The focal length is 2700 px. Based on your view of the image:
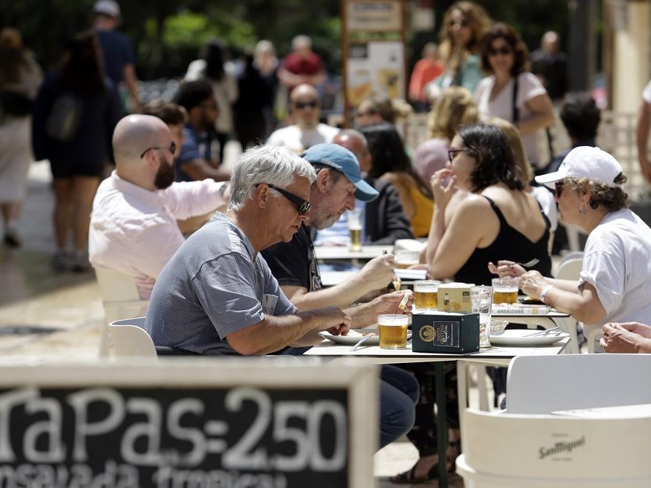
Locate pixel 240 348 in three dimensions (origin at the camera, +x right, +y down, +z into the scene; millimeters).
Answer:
(-256, 316, 8146)

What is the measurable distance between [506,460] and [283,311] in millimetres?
2937

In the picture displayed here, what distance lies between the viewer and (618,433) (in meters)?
6.01

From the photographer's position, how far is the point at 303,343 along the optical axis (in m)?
9.18

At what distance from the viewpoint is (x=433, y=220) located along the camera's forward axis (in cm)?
1304

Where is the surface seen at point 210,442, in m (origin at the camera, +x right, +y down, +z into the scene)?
(-0.23, 0.40, 5.41)

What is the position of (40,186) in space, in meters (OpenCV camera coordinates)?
(-4.63, -0.93, 44.11)

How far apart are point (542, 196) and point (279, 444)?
8412 millimetres

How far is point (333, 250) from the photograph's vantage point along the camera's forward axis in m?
14.6

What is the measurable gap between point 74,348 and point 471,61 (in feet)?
17.6

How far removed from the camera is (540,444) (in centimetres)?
604

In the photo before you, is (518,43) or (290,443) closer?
(290,443)

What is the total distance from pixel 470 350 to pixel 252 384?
3340 mm

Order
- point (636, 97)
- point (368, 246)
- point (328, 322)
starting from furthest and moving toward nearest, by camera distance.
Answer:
1. point (636, 97)
2. point (368, 246)
3. point (328, 322)

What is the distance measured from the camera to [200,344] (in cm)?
839

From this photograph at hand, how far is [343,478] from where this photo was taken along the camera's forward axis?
5348mm

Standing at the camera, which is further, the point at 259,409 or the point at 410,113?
the point at 410,113

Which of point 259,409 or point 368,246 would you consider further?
point 368,246

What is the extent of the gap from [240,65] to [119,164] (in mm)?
25919

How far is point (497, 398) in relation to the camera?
12786mm

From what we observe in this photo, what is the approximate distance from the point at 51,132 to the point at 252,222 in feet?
48.0

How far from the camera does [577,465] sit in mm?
6043

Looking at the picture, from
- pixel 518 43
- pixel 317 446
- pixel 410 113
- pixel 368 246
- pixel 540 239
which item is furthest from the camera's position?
pixel 410 113
